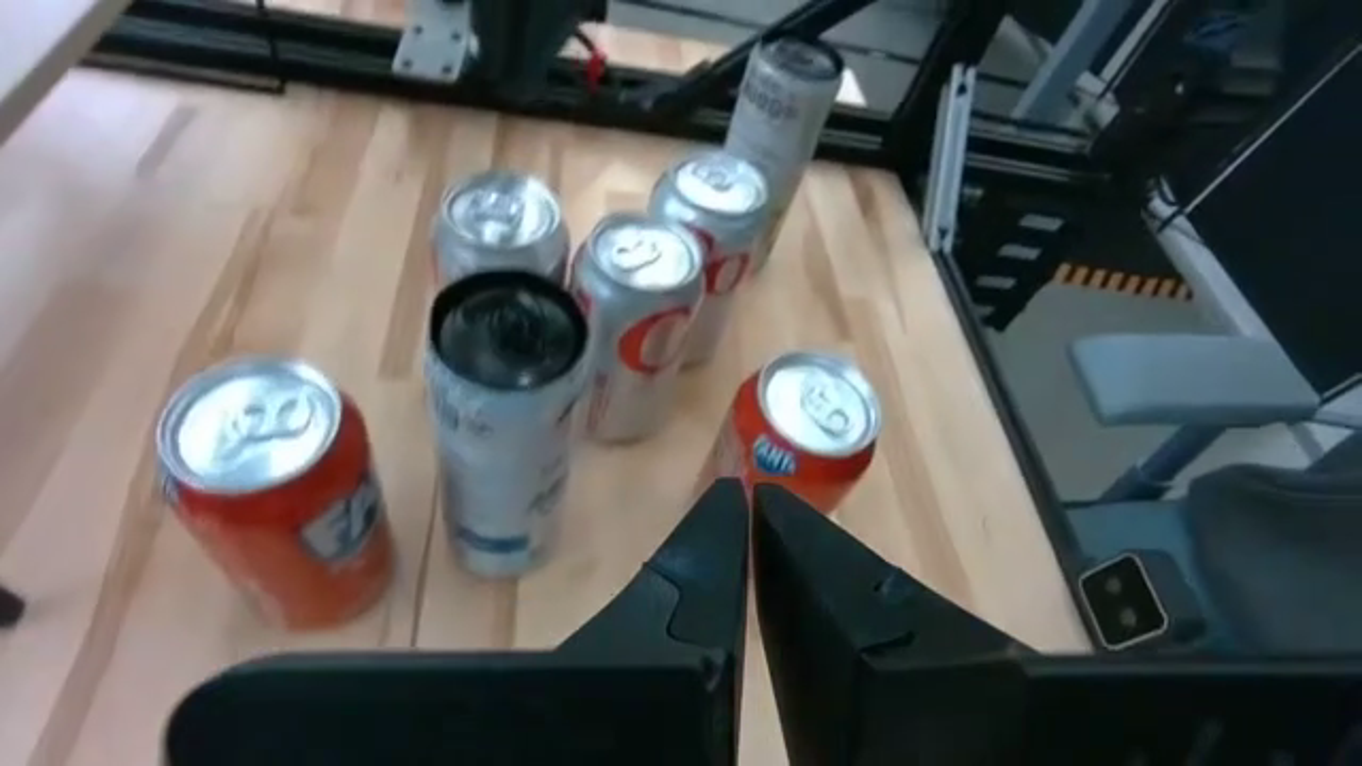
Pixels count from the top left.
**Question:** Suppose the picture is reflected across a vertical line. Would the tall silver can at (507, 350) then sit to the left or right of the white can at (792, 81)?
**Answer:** Right.

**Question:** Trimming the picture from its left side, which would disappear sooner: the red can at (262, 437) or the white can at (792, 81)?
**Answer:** The red can.

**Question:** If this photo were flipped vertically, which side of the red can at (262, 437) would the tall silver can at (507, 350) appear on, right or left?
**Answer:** Right.

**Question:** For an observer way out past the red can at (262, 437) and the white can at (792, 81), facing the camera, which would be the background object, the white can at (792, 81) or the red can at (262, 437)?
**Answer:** The red can.

